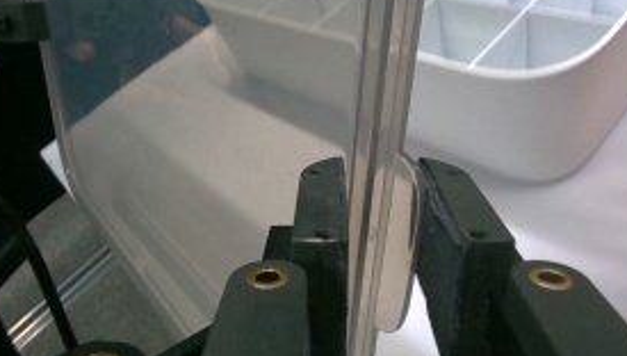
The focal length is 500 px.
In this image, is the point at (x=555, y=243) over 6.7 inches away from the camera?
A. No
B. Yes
B
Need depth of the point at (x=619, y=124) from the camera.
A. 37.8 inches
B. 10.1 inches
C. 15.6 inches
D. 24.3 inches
B
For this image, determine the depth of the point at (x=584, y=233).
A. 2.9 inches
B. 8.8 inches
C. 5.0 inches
B
